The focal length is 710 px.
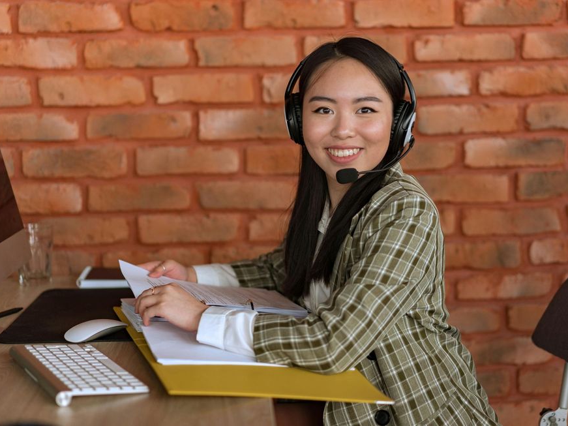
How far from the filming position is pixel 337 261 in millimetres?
1277

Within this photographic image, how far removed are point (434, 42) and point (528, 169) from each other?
42 cm

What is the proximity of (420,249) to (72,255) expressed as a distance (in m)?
1.07

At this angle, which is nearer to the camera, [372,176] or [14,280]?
[372,176]

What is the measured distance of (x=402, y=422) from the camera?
3.76ft

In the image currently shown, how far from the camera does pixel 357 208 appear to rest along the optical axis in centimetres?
130

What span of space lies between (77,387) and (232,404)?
0.20 metres

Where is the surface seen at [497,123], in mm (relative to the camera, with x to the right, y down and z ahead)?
(560, -234, 1849)

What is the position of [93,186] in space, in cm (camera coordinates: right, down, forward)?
(-50, -7, 184)

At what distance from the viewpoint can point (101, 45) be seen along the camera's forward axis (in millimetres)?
1785

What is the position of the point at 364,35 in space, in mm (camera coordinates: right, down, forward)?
(206, -453, 1801)

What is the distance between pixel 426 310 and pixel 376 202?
0.67ft

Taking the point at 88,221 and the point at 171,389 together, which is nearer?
the point at 171,389

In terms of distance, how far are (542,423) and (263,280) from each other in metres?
0.64

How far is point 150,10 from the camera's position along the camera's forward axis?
178cm

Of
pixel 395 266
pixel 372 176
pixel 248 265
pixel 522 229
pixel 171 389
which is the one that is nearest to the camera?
pixel 171 389

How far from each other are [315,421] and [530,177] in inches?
38.6

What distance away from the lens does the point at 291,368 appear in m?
1.01

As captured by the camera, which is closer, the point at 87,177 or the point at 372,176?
the point at 372,176

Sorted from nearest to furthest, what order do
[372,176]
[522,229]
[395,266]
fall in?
[395,266] → [372,176] → [522,229]

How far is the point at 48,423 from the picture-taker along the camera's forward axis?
813 mm

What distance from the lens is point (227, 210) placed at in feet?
6.10

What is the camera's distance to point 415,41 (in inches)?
71.2
